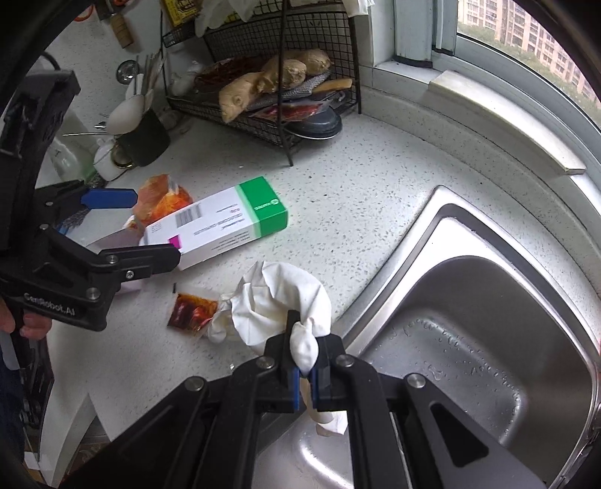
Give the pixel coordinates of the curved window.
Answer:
(526, 41)

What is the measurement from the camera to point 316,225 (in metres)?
0.206

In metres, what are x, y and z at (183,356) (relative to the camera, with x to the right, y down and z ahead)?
(-0.106, 0.091, 0.172)

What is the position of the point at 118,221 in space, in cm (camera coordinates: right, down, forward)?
(-28.0, -5.0, 26.8)

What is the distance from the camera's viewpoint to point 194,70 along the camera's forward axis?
28.1cm

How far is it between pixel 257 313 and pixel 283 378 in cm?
5.2

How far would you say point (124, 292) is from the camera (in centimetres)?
21.2

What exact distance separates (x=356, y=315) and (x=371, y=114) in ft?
0.844

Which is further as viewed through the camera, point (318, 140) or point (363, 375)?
point (318, 140)

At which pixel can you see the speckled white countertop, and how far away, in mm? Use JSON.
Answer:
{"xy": [357, 181], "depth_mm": 221}

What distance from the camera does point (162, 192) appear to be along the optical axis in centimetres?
19.8

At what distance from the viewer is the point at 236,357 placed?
16.7cm

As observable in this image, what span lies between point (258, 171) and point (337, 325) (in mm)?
188

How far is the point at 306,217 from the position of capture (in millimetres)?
212

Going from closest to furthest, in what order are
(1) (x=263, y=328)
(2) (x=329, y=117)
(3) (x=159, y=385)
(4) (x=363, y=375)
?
(4) (x=363, y=375), (1) (x=263, y=328), (3) (x=159, y=385), (2) (x=329, y=117)

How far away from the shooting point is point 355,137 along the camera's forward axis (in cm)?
25.0

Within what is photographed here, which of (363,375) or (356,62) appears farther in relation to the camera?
(356,62)

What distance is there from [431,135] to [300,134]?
0.161 m

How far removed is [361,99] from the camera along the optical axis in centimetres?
25.0
